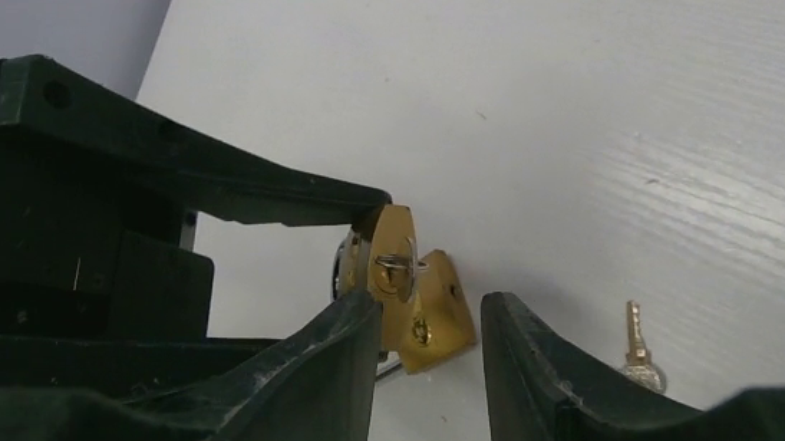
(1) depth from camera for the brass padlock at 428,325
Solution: 30.4 centimeters
